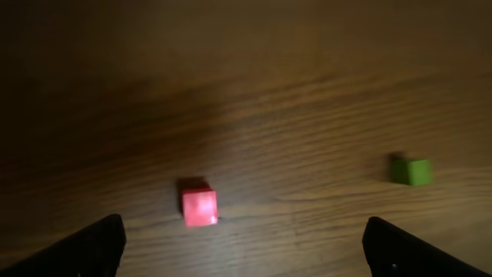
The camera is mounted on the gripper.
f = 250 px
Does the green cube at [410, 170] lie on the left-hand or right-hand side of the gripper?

I'd say right.

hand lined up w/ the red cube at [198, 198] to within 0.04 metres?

nope

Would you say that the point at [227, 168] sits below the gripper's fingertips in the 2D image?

Nope.

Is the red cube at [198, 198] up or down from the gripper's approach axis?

In gripper coordinates, pointing straight at the red cube at [198, 198] requires the gripper to move down.

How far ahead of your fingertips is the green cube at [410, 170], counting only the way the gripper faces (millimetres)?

161 millimetres in the pointing direction.

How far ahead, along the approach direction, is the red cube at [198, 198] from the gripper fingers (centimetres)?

Still 8.5 centimetres.

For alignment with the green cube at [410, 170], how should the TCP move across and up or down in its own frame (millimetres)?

The gripper should go 171 millimetres to the right and 73 millimetres down.

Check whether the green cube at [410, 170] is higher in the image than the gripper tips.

Yep.

